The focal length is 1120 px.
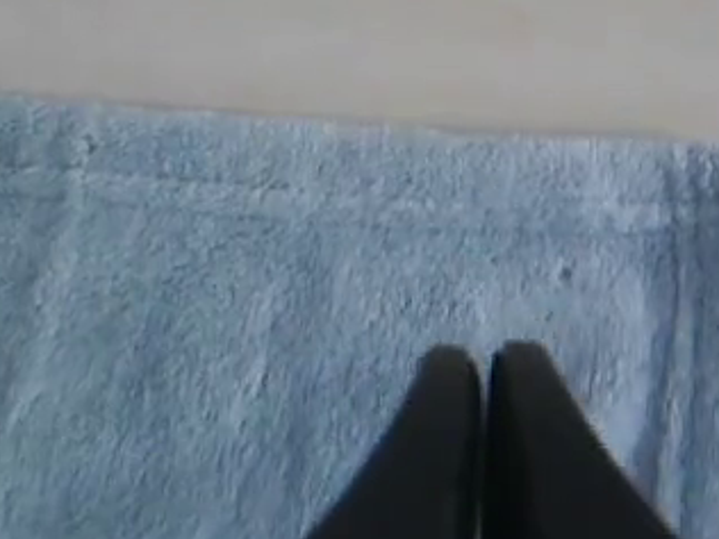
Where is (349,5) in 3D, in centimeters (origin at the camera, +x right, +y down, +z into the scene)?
(-0.3, -6.2, 26.3)

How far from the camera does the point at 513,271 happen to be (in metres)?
0.248

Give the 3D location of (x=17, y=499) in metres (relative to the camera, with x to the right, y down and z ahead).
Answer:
(-0.068, 0.045, 0.247)

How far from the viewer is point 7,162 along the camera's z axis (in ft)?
0.851

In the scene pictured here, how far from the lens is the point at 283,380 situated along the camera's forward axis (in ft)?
0.810

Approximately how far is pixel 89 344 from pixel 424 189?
0.078m

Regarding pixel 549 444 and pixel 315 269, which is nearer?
pixel 549 444

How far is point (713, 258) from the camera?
24.4cm

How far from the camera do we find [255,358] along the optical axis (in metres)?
0.248

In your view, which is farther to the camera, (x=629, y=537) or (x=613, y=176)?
(x=613, y=176)

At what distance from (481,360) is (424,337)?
1.3 centimetres

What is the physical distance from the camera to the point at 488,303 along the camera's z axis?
247mm

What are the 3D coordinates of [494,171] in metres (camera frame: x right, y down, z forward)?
(0.030, -0.022, 0.252)

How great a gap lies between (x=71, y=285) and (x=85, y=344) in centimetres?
1.3

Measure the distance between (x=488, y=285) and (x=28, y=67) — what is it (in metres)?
0.116

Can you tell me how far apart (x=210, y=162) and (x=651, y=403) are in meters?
0.111

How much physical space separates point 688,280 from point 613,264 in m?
0.017

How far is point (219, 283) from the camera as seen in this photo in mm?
252

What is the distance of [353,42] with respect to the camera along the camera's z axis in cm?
26.1

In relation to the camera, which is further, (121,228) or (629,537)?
(121,228)

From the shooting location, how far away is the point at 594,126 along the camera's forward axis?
254 mm
